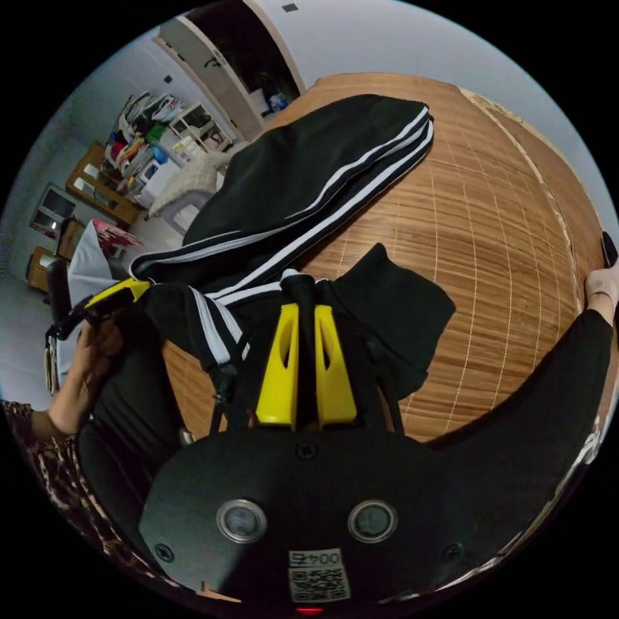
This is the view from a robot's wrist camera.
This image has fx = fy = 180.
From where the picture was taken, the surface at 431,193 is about 218 millimeters away.
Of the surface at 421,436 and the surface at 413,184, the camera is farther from the surface at 413,184.
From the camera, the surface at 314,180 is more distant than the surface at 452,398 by 98 millimeters.
